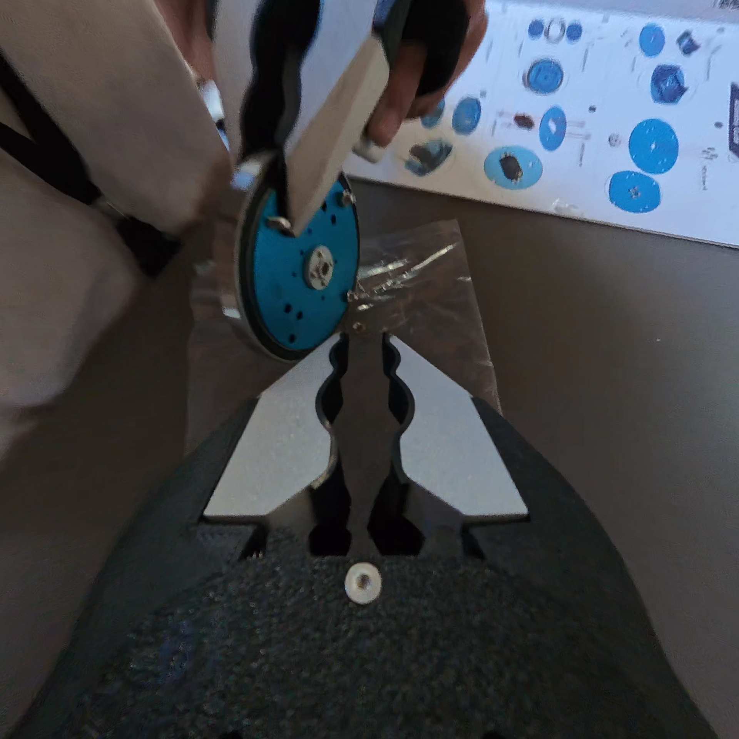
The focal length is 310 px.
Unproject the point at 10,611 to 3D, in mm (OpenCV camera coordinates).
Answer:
(-177, 119, 153)

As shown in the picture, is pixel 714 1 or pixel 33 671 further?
pixel 714 1

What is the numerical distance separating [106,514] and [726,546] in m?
0.311

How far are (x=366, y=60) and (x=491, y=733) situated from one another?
0.503ft

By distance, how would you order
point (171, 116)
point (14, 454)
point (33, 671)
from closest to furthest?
point (33, 671), point (14, 454), point (171, 116)

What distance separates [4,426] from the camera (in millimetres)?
169

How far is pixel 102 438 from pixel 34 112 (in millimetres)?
162

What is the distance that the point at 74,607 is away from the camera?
15.3 centimetres

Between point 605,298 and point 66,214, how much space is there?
306mm

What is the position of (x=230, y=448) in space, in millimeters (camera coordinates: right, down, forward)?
(-35, 20, 78)

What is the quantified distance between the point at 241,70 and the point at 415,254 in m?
0.123

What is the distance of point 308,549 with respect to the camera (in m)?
0.155

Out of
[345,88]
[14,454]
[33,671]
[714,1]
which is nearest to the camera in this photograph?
[345,88]

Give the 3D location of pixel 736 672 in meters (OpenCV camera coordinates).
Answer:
(0.160, 0.132, 0.135)

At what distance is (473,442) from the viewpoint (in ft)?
0.261

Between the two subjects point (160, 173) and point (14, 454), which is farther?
point (160, 173)

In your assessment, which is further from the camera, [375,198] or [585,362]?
[375,198]

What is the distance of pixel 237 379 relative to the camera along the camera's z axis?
0.600 feet

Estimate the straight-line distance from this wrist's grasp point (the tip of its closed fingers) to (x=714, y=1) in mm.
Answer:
403

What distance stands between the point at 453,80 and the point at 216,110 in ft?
0.604

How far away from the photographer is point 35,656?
14.7 cm

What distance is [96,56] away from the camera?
0.155m

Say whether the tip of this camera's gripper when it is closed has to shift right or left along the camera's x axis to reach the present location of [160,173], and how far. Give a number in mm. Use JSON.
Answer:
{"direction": "left", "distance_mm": 135}

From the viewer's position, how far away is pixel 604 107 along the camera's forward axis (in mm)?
229

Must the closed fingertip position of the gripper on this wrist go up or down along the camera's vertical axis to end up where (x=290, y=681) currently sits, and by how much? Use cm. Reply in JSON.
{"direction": "down", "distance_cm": 5.5}

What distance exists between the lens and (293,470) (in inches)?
2.86

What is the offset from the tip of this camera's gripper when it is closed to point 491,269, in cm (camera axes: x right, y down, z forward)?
(7.8, -4.8, 4.4)
